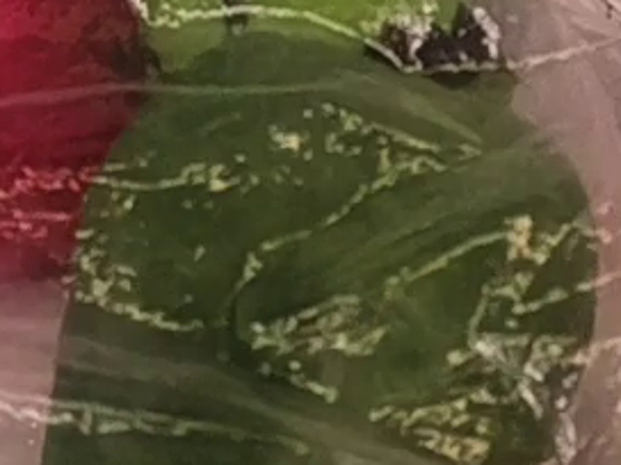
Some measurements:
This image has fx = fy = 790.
Operator: Depth of point column 286, row 1 from the viewer?
a. 0.142 meters
b. 0.291 meters
Robot: a
Operator: depth from camera for point column 195, row 224
a. 0.064 meters
b. 0.117 meters
Robot: b
Operator: What's farther from the viewpoint: point column 288, row 210 or point column 583, row 71?
a. point column 288, row 210
b. point column 583, row 71
Robot: b
Operator: Quick one: depth of point column 300, row 124?
a. 0.126 meters
b. 0.064 meters
Robot: a
Operator: How far apart are point column 300, row 124 and point column 615, row 395 in real space, point to point?
a. 0.048 meters
b. 0.075 meters
Robot: b
Operator: Can you tell how far point column 265, row 19 is from the camera?
a. 0.020 meters
b. 0.142 meters
c. 0.038 meters
d. 0.074 meters
Robot: b
